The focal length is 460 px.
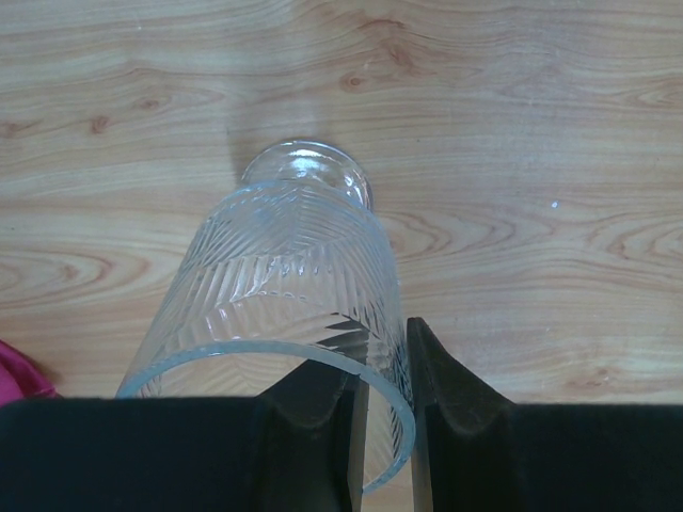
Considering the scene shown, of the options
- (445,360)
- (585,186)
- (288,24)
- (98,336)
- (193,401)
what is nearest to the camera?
(193,401)

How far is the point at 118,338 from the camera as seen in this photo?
0.820 ft

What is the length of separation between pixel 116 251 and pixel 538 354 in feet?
0.728

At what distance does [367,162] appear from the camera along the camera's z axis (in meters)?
0.187

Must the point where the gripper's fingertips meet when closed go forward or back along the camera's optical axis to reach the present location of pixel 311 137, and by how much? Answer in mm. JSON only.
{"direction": "forward", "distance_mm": 33}

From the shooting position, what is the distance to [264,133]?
0.182m

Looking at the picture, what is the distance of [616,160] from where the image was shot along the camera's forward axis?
7.12 inches

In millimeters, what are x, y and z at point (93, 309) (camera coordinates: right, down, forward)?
(-121, 26, 238)

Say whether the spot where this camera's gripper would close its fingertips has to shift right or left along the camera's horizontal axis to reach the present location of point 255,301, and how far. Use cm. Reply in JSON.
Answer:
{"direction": "left", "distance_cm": 3.3}

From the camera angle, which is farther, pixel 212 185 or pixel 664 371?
pixel 664 371

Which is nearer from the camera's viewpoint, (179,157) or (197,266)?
(197,266)

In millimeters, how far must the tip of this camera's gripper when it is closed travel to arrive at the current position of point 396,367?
50

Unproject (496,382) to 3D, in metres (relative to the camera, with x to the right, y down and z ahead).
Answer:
(0.093, 0.075, 0.265)

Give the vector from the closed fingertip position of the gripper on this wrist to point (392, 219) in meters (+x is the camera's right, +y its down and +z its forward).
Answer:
(0.007, -0.036, 0.054)

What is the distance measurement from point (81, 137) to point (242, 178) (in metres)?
0.061

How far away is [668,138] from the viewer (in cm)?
17.4

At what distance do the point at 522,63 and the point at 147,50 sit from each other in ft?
0.433

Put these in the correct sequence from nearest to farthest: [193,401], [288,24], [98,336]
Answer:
[193,401]
[288,24]
[98,336]

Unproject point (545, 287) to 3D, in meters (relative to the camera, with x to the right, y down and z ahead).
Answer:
(0.103, 0.016, 0.222)

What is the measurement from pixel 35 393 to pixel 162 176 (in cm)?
15.4

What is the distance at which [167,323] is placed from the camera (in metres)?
0.103

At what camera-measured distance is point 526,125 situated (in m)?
0.174

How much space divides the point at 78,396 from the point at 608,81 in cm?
32.2

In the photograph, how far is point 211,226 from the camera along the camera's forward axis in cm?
13.1

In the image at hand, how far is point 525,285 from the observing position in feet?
0.725

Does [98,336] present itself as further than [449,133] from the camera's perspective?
Yes

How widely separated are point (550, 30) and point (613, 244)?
0.347 ft
